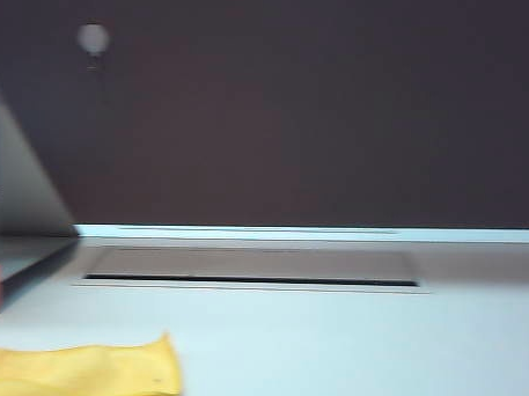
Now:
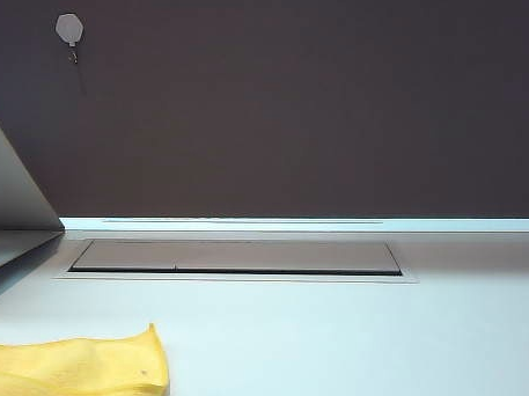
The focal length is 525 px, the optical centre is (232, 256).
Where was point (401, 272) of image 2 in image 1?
[414, 283]
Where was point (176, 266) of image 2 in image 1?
[192, 274]
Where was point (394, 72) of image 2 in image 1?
[412, 81]
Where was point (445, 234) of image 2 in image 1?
[463, 245]
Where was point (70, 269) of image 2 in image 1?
[86, 276]
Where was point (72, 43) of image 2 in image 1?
[95, 53]
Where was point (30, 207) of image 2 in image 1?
[48, 214]
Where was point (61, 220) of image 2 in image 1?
[79, 227]
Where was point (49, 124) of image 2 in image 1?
[68, 132]
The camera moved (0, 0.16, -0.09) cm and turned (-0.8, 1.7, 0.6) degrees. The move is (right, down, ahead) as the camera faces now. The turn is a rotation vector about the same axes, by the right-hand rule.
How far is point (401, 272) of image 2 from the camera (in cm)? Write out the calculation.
In image 1: (414, 283)
Lens distortion: small
With the camera's turn undone = (414, 283) rotated by (0.8, -1.7, -0.6) degrees = (397, 274)
Disparity in x = 397 - 401 = -4 px, too small to triangulate
Depth: about 57.8 cm
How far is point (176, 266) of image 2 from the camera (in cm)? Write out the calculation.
In image 1: (192, 274)
Lens distortion: small
With the camera's turn undone = (192, 274) rotated by (0.8, -1.7, -0.6) degrees = (176, 267)
Disparity in y = 267 - 266 = 1 px, too small to triangulate
Depth: about 60.3 cm
